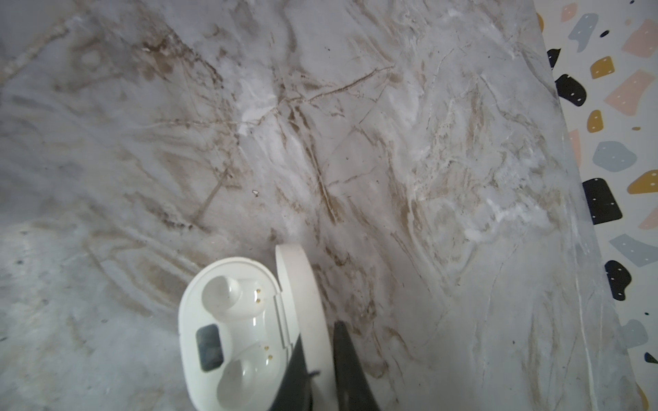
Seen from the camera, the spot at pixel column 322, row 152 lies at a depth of 0.16 metres.
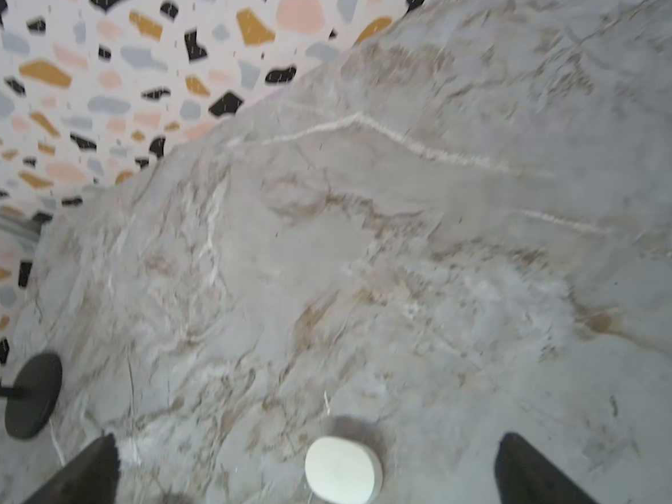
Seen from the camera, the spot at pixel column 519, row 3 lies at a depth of 0.40 metres.
